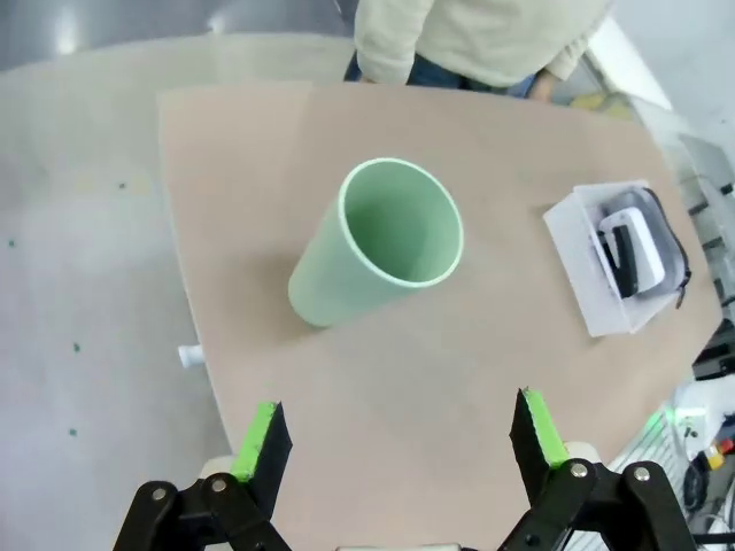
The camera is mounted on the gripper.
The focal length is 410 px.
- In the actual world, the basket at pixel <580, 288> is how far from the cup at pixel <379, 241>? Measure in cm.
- 35.2cm
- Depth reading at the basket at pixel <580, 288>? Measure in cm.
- 54.1cm
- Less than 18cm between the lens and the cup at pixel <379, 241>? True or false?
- false
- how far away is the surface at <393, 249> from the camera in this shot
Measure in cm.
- 33.8cm
